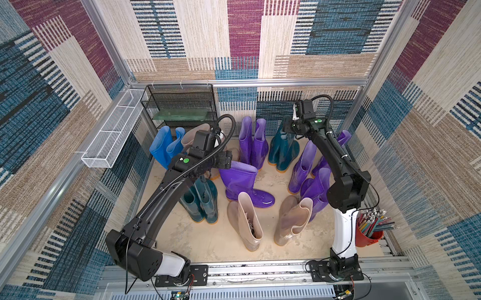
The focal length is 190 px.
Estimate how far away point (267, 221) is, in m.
0.915
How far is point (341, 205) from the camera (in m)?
0.576
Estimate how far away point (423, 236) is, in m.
0.713
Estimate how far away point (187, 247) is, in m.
0.820
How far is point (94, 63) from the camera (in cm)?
73.8
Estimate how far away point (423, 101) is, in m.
0.692
